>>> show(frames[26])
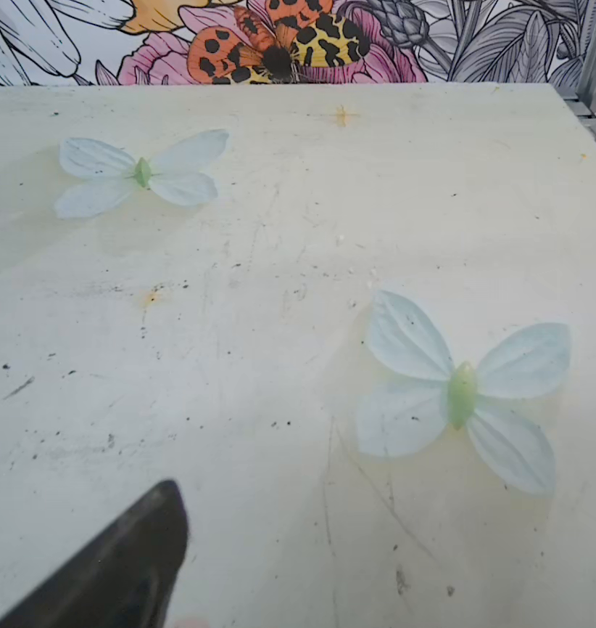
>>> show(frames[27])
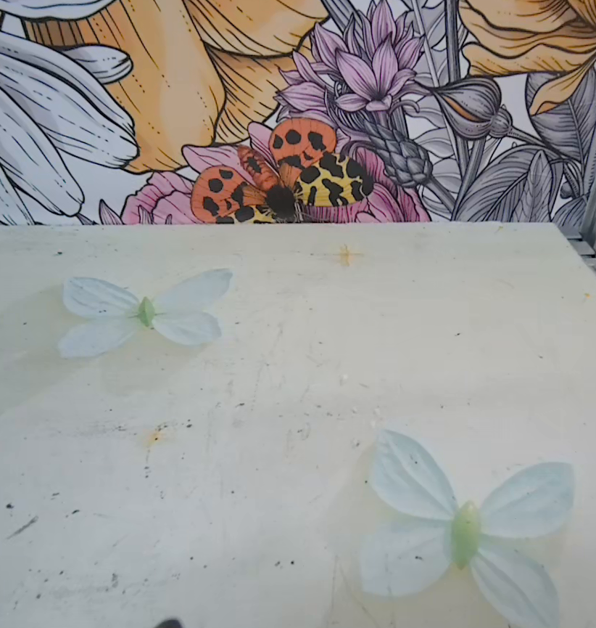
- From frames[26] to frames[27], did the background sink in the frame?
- Yes.
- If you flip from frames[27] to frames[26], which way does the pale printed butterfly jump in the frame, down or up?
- Up.
